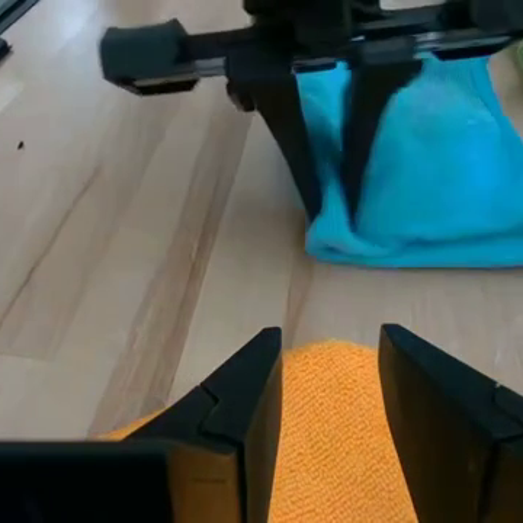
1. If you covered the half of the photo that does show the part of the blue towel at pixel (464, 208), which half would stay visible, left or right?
Left
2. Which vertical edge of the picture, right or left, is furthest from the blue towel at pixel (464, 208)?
Left
